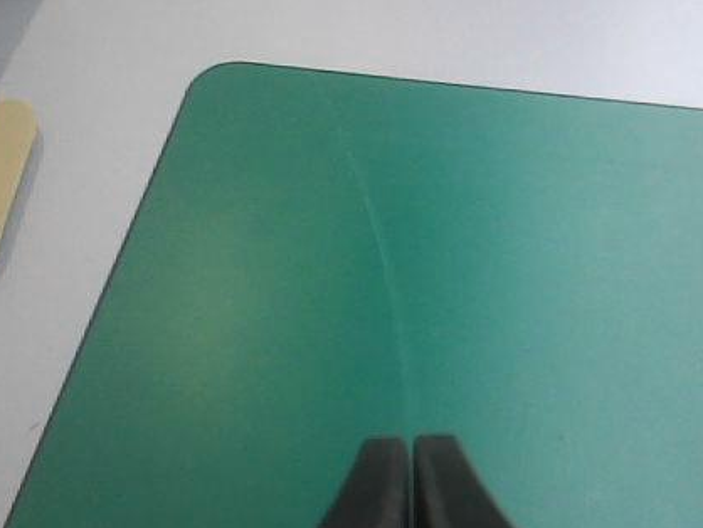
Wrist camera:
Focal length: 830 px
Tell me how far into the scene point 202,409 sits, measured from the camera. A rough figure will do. Around 0.44 m.
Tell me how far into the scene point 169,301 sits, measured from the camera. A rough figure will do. Around 0.48 m.
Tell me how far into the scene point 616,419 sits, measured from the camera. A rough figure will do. Around 0.42 m.
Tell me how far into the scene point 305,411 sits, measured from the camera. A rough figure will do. Around 0.44 m.
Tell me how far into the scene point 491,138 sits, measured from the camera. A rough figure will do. Around 0.54 m.
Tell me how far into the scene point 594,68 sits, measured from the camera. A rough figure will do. Around 0.58 m.
